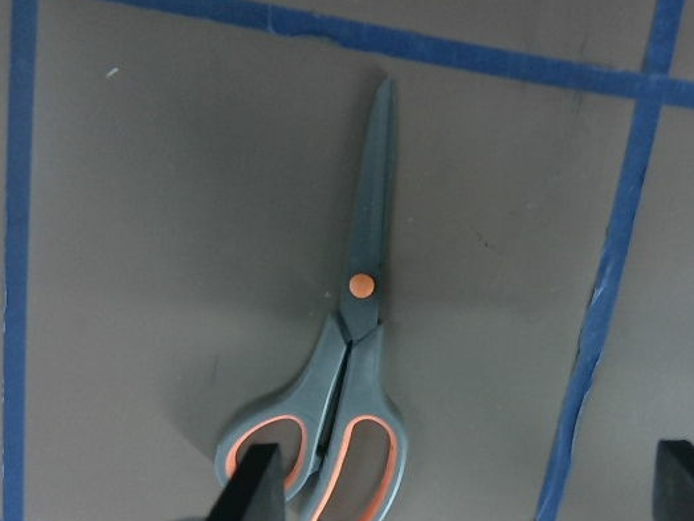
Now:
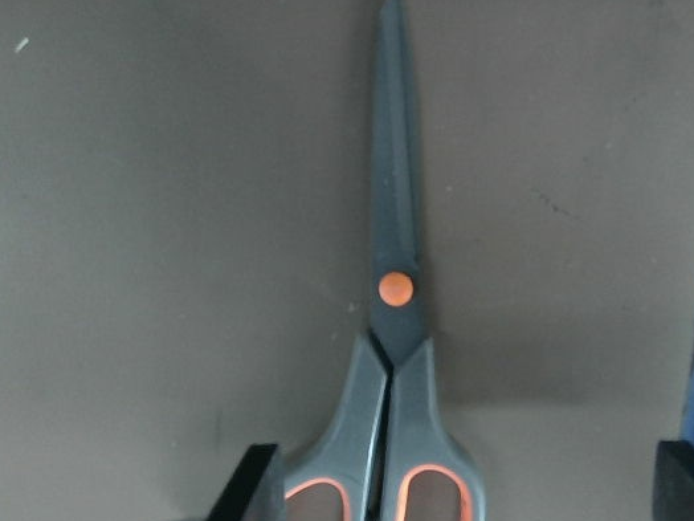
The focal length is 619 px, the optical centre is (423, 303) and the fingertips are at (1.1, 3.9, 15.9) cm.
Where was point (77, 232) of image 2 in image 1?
[131, 214]
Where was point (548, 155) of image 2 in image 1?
[485, 206]
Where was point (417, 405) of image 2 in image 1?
[366, 371]
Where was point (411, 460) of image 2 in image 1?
[356, 411]
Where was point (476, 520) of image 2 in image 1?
[399, 461]
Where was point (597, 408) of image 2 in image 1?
[500, 391]
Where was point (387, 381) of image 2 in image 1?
[346, 351]
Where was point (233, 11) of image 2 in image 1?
[271, 71]
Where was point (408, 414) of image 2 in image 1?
[359, 377]
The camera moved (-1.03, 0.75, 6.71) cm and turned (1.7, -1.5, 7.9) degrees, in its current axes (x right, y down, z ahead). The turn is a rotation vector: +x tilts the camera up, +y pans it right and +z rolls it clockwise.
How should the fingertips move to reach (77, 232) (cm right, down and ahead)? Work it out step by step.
Same point in image 1: (131, 214)
Lens distortion: small
With the camera's turn undone = (131, 214) rotated by (-1.7, 1.5, -7.9) degrees = (143, 273)
Parallax in x = 143 − 77 = 66 px
Pixels from centre = 143 − 423 = -280 px
Depth = (focal length × move right − pixels from centre × move ahead) ÷ parallax = (619 × (-1.03) − (-280) × 6.71) ÷ 66 = (-637.57 − (-1878.8)) ÷ 66 = 1241.23 ÷ 66 = 18.8 cm
Right of the camera = (x − centre x) × depth ÷ focal length = (77 − 423) × 18.8 ÷ 619 = -10.5 cm
Down from the camera = (y − centre y) × depth ÷ focal length = (232 − 303) × 18.8 ÷ 619 = -2.2 cm
From the fingertips = (right, down, depth) − fingertips = (-10.5, -2.2, 18.8) − (1.1, 3.9, 15.9) = (-11.6, -6.1, 2.9) cm
Between the fingers? no
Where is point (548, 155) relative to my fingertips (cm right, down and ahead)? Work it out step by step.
Same point in image 1: (485, 206)
Lens distortion: small
With the camera's turn undone = (485, 206) rotated by (-1.7, 1.5, -7.9) degrees = (488, 216)
Parallax in y = 216 − 155 = 61 px
Pixels from centre = 216 − 303 = -87 px
Depth = (focal length × move down − pixels from centre × move ahead) ÷ parallax = (619 × 0.75 − (-87) × 6.71) ÷ 61 = (464.25 − (-583.77)) ÷ 61 = 1048.02 ÷ 61 = 17.2 cm
Right of the camera = (x − centre x) × depth ÷ focal length = (548 − 423) × 17.2 ÷ 619 = 3.5 cm
Down from the camera = (y − centre y) × depth ÷ focal length = (155 − 303) × 17.2 ÷ 619 = -4.1 cm
From the fingertips = (right, down, depth) − fingertips = (3.5, -4.1, 17.2) − (1.1, 3.9, 15.9) = (2.4, -8.0, 1.3) cm
Between the fingers? no
